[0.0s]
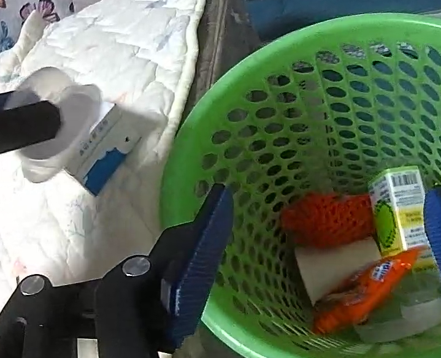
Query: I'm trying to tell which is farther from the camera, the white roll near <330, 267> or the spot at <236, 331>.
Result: The white roll near <330, 267>
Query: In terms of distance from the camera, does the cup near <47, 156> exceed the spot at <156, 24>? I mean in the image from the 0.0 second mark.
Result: Nope
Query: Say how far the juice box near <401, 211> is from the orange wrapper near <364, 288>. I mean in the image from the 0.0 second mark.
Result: 8.4 centimetres
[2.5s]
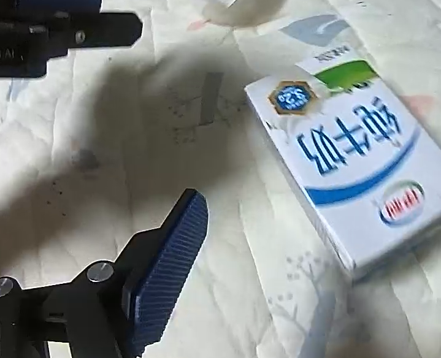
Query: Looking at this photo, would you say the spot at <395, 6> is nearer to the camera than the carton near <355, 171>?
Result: Nope
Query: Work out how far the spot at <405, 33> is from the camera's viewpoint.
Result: 23.3 centimetres
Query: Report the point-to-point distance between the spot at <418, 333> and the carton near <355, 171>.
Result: 8.5 centimetres
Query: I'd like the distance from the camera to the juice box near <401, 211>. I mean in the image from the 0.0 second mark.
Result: 31.7 centimetres
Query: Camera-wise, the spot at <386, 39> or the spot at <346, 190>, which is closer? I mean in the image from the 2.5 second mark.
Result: The spot at <346, 190>
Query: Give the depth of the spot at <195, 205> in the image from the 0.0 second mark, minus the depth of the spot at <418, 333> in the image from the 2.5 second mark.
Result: 10.8 centimetres
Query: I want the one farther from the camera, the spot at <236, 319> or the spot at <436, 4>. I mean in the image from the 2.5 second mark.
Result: The spot at <436, 4>
